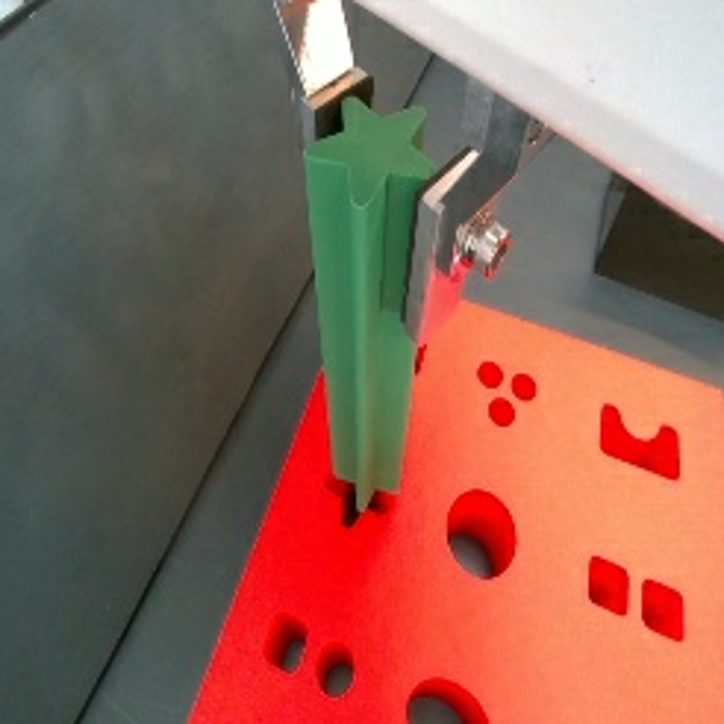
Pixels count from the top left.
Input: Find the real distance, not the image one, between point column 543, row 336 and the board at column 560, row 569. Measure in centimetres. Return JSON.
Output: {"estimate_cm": 10.9}
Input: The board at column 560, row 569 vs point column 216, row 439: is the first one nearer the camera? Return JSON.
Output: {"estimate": true}
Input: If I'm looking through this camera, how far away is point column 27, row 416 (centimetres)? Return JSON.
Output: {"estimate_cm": 23.6}
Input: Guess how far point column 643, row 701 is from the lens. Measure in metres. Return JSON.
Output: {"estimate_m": 0.204}
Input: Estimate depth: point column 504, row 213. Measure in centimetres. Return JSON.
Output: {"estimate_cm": 41.4}
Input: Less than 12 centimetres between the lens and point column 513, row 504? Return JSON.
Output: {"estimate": false}
